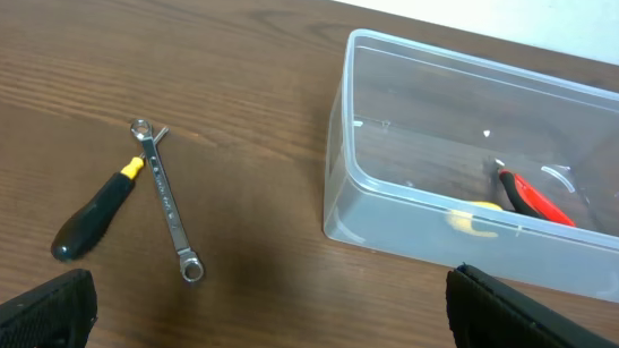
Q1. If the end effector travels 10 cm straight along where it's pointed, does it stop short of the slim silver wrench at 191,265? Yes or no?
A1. yes

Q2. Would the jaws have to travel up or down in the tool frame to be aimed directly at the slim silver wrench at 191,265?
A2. Go down.

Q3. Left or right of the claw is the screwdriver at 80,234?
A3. It's left for the screwdriver at 80,234.

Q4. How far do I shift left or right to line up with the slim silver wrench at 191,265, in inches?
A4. Maybe 2.4 in to the left.

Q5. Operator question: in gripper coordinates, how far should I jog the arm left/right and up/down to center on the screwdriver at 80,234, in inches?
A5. It's 5.5 in to the left and 3.8 in down in the gripper's frame.

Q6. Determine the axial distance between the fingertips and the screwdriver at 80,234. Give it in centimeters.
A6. 14.0 cm.

